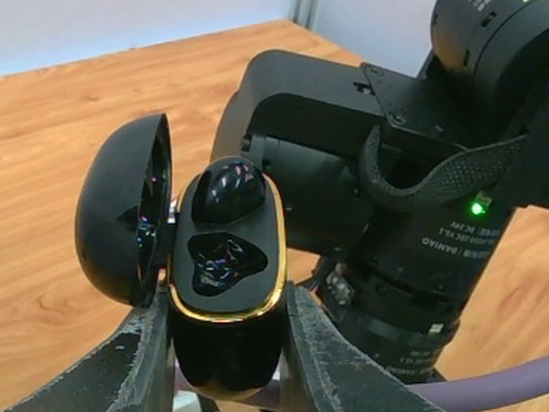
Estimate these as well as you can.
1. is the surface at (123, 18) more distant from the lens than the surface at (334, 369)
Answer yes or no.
Yes.
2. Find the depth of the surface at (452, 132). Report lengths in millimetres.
The picture puts the surface at (452, 132) at a depth of 226 mm.
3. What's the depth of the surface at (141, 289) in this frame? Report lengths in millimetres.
The range from the camera to the surface at (141, 289) is 112 mm.
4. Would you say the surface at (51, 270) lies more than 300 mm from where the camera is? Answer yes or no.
Yes.
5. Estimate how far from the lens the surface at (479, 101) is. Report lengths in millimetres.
Along the camera's viewing axis, the surface at (479, 101) is 221 mm out.
